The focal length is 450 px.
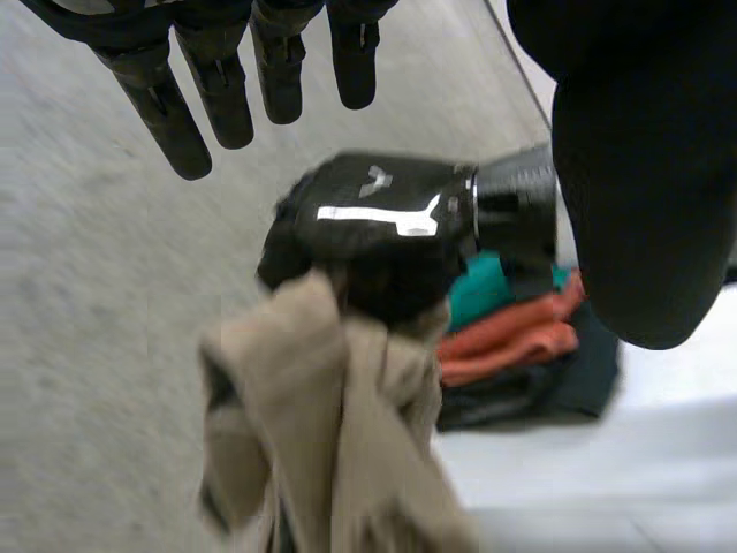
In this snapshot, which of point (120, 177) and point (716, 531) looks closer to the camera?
point (716, 531)

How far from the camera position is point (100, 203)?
0.630 meters

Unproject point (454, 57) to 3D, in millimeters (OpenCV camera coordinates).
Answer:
(338, -895, 1799)

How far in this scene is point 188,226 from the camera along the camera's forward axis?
718 mm

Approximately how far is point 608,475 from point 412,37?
1.544 m

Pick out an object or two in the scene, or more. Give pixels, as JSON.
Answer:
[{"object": "hanging cloth", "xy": [310, 438]}]

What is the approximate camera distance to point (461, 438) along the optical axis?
2.026ft

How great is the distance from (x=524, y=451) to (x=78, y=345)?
21.84 inches

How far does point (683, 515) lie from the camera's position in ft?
1.164

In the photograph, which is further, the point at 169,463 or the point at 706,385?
the point at 169,463

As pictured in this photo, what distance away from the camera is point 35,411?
50.5 centimetres

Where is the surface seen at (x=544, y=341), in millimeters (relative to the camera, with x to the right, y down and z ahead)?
(196, 69, 507)

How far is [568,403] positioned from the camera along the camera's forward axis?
0.504 metres

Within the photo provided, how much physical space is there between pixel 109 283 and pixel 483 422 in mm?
535

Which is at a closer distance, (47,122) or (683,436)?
(683,436)

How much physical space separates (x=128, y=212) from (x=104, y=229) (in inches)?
1.81

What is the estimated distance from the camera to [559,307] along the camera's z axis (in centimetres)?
52.3

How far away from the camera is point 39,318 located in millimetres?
535
